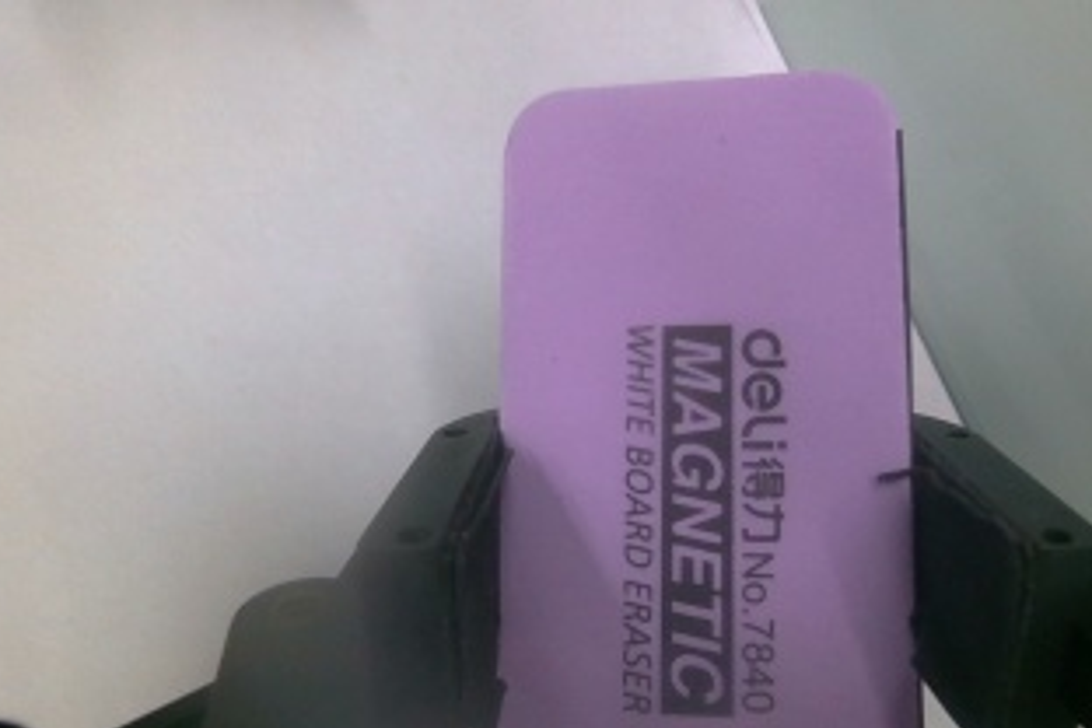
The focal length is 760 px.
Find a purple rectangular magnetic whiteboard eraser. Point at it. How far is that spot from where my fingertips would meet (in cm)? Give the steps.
Where the fingertips would meet: at (689, 463), depth ≈ 11.2 cm
Purple rectangular magnetic whiteboard eraser: at (708, 712), depth ≈ 7.5 cm
Forward = object depth - fingertip depth = 7.5 - 11.2 = -3.7 cm
Right of the fingertips ≈ -0.1 cm
Down from the fingertips ≈ 2.3 cm
Total distance = √(forward² + right² + down²) = √((-3.7)² + (-0.1)² + 2.3²) = 4.4 cm
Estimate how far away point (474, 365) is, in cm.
16.1
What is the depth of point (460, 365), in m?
0.161
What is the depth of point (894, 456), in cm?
7.6
